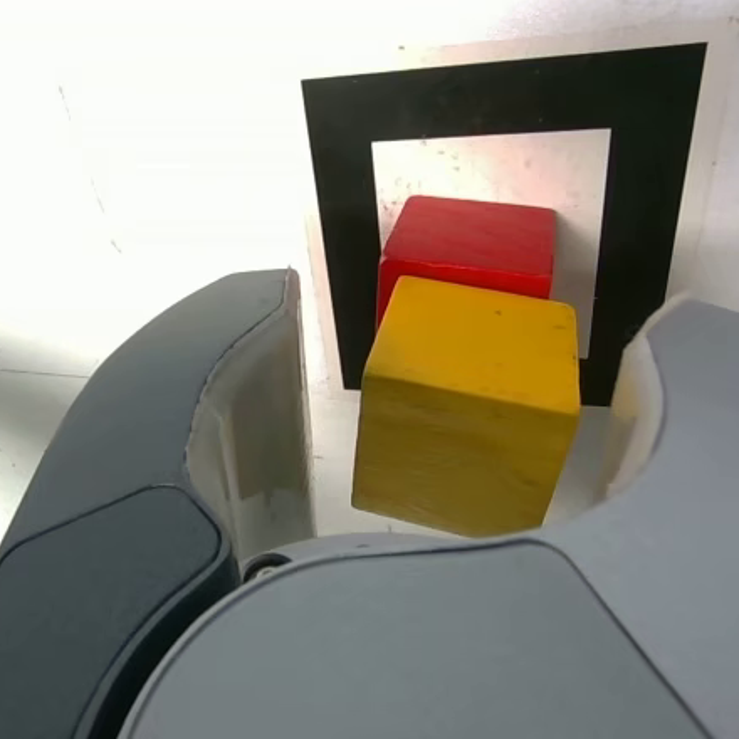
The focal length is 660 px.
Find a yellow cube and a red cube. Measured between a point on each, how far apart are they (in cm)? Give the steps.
Yellow cube: pixel (471, 398), depth: about 12.3 cm
Red cube: pixel (486, 244), depth: about 16.2 cm
Gap in the image plane: about 3.7 cm
Depth gap = 16.2 - 12.3 = 3.9 cm
Total distance = sqrt(gap in the image plane^2 + depth gap^2) = sqrt(3.7^2 + 3.9^2) = 5.4 cm
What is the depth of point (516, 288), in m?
0.15
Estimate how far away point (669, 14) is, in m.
0.15
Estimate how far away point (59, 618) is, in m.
0.06
